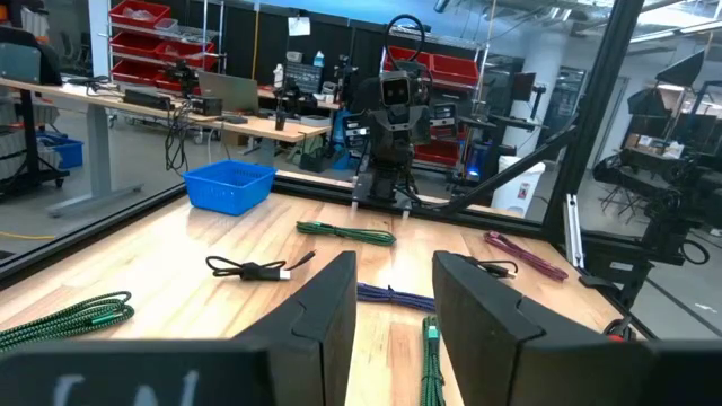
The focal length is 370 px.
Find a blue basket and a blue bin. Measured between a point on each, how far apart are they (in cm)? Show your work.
Blue basket: at (214, 186), depth ≈ 59.7 cm
Blue bin: at (69, 147), depth ≈ 283.3 cm
Offset across the image ≈ 210.9 cm
Depth offset = 283.3 - 59.7 = 223.6 cm
Total distance = √(offset across the image² + depth offset²) = √(210.9² + 223.6²) = 307.4 cm
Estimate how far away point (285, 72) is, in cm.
443.2
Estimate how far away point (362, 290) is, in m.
0.448
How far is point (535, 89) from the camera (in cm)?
353.7
